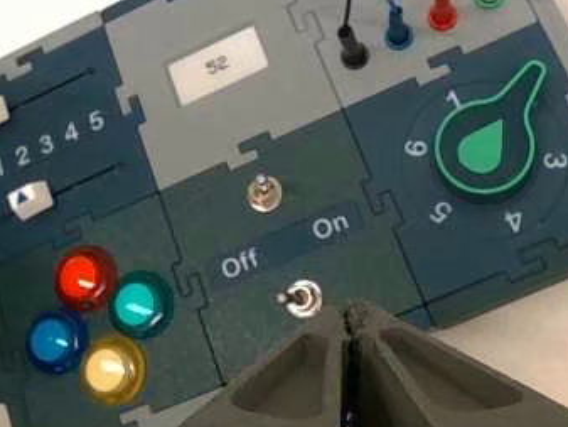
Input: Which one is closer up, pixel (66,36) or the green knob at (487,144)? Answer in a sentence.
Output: Comparing pixel (66,36) with the green knob at (487,144), the nearer to the camera is the green knob at (487,144).
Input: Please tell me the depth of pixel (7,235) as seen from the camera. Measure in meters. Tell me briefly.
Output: Pixel (7,235) has a depth from the camera of 0.376 m.
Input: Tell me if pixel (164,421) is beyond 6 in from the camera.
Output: Yep
